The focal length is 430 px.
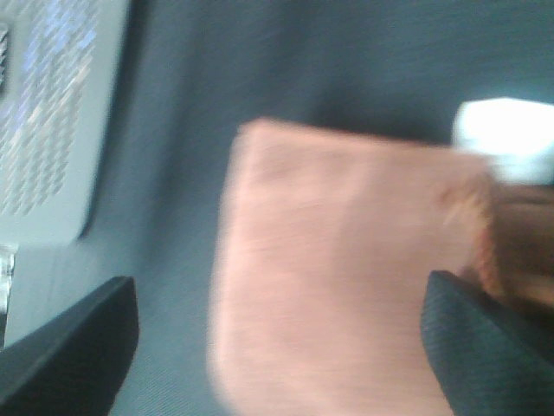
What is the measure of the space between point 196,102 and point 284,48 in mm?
73

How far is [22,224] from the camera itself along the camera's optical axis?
1.133ft

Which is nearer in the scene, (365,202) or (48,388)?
(48,388)

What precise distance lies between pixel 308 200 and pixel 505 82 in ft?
0.287

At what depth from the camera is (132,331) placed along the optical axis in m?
0.115

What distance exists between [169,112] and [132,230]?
0.286ft

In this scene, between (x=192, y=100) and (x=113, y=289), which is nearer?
(x=113, y=289)

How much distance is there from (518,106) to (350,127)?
0.062 metres

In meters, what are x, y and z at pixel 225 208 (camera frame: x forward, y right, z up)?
(0.231, -0.028, -0.008)

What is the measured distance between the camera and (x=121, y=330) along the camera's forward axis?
0.108 m

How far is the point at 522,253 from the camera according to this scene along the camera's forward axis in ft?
0.418

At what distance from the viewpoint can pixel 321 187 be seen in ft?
0.609

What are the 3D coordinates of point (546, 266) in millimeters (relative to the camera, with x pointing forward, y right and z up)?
(123, 76, -21)

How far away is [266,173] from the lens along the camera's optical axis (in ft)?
0.688

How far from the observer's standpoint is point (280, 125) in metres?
0.205

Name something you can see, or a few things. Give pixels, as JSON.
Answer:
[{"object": "towel", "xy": [346, 269]}]

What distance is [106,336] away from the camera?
0.100 metres

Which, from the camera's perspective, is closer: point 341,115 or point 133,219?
point 341,115
